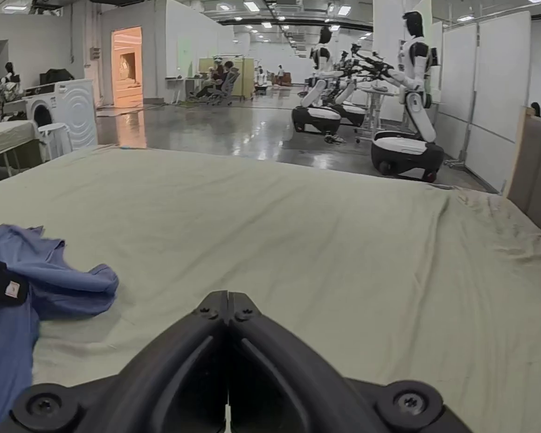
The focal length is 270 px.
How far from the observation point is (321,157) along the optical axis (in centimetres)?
273.5

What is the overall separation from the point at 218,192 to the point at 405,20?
97.01 inches

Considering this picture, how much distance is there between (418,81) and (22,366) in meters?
2.62

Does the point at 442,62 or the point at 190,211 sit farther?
the point at 442,62

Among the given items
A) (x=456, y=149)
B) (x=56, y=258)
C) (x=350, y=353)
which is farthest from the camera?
(x=456, y=149)

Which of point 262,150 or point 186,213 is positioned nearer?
point 186,213

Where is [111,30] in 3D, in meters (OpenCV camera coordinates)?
(-4.341, -5.226, 5.261)

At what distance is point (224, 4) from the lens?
246.41 inches

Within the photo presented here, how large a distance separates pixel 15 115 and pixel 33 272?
3043mm

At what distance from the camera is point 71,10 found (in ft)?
13.94

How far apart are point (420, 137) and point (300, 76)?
572.0 cm

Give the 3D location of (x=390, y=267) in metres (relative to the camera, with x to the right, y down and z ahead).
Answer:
(0.230, 0.100, 0.476)

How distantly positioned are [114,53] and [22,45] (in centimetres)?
274.0

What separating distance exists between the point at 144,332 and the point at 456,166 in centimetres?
352.1

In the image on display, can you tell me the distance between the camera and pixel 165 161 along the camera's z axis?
91.7 centimetres

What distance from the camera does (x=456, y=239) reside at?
569mm

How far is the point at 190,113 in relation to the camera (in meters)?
5.17

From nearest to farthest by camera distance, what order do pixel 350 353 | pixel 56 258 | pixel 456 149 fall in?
pixel 350 353, pixel 56 258, pixel 456 149

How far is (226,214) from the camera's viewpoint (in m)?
0.60

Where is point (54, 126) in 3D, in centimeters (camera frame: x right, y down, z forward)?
(-185.8, -75.0, 168.1)

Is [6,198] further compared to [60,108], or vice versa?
[60,108]

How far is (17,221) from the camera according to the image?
17.65 inches

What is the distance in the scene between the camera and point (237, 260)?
464 mm
